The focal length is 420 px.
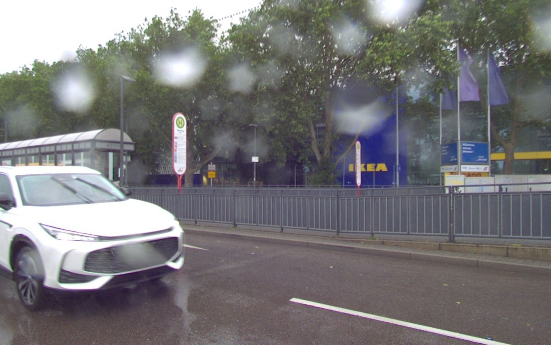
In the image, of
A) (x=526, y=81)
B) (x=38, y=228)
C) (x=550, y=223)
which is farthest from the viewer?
(x=526, y=81)

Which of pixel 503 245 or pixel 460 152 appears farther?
pixel 460 152

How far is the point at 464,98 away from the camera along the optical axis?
30494mm

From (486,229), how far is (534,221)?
67 cm

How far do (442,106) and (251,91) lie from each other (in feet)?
49.2

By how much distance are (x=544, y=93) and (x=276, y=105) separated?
19150 mm

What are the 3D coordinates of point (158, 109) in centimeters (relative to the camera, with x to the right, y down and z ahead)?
(-1176, -613, 4104)

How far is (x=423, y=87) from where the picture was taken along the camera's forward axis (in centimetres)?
2811

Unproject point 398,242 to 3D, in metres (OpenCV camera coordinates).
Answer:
(2.20, 1.23, 7.80)

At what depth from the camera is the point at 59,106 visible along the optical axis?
51267 mm

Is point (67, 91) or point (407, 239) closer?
point (407, 239)

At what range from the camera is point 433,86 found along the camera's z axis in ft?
91.6

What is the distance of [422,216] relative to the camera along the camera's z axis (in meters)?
7.77

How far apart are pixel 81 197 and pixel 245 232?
14.8 ft

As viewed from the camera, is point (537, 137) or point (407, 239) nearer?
point (407, 239)

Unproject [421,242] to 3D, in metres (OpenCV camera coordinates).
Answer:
(2.54, 1.20, 7.59)

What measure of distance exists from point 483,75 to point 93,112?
37282 mm

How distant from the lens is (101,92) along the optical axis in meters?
42.7

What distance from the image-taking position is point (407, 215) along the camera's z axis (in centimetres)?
790

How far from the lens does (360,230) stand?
8.43 meters

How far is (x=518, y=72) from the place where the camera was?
114ft

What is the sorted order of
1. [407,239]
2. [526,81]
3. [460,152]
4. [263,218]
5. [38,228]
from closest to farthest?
[38,228] < [407,239] < [263,218] < [460,152] < [526,81]

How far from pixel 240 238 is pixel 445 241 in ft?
13.8
